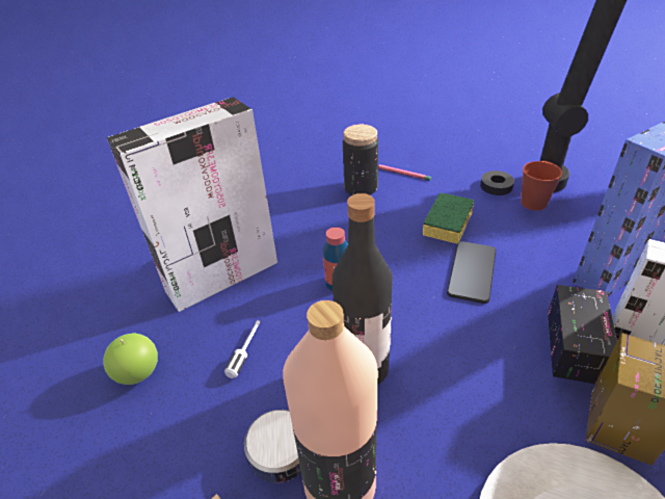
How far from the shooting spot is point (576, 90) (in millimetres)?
924

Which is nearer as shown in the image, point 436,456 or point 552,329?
point 436,456

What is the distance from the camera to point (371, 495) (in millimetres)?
585

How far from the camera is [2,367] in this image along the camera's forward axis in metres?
0.774

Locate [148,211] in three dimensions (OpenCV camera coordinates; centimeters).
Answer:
(-26.5, -5.5, 71.3)

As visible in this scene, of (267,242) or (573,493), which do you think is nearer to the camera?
(573,493)

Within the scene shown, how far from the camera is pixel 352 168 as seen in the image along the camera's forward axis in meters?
1.028

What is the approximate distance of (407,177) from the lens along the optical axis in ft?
3.694

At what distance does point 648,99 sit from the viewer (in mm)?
1359

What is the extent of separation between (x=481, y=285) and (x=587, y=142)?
23.52 inches

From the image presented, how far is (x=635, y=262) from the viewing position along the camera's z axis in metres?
0.805

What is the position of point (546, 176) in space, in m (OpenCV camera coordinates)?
(0.433, -0.149, 1.011)

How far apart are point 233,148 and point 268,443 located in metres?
0.418

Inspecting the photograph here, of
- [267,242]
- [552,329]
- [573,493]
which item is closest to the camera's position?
[573,493]

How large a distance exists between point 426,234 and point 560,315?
0.309 m

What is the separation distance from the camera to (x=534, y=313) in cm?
80.5

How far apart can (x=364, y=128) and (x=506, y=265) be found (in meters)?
0.392

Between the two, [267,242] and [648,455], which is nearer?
[648,455]

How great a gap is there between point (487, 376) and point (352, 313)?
24.9 centimetres

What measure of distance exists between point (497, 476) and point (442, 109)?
3.365 feet

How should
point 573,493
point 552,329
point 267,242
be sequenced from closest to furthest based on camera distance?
point 573,493 < point 552,329 < point 267,242

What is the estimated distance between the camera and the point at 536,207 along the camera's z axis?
100.2cm

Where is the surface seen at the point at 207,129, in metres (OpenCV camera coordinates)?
(-0.177, -0.170, 0.702)
